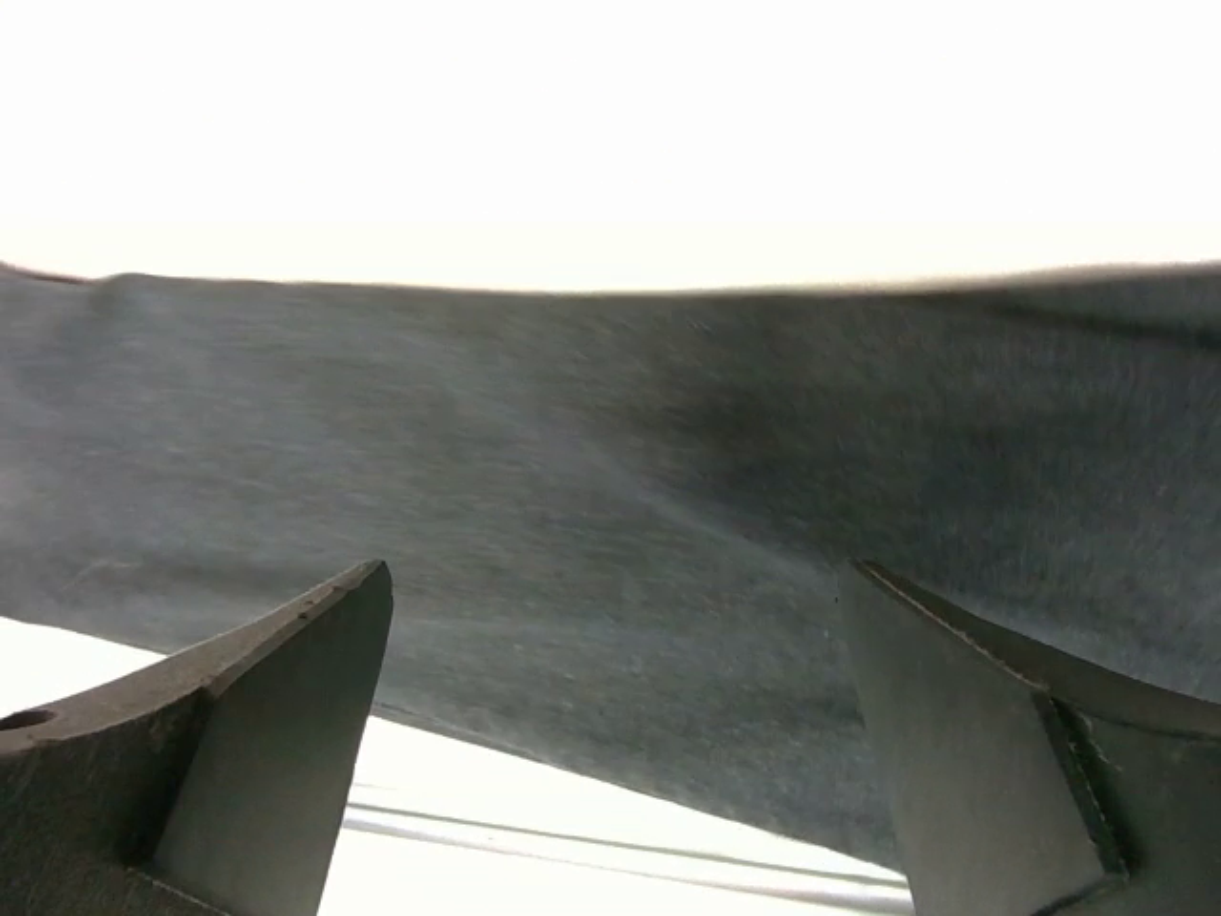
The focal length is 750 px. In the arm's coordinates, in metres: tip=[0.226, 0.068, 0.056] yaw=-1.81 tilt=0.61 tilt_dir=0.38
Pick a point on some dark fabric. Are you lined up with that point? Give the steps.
Dark fabric: at (613, 495)
Going straight down, the gripper lands at: (703, 468)
Error right in the image ≈ -0.026 m
Error up in the image ≈ -0.011 m
Image right, in the arm's axes = (cos(yaw), sin(yaw)) = (cos(-1.81), sin(-1.81)) = (-0.237, -0.972)
Image up, in the arm's axes = (-sin(yaw), cos(yaw)) = (0.972, -0.237)
Move = error right × image right + error up × image up = -0.026 × (-0.237, -0.972) + (-0.011) × (0.972, -0.237) = (-0.005, 0.028) m
Goal = tip + move = (0.226, 0.068) + (-0.005, 0.028) = (0.221, 0.096) m
Length of the move = √((-0.005)² + 0.028²) = 0.028 m
Lined up (within 0.02 m)? 0.028 ≥ 0.02, so no
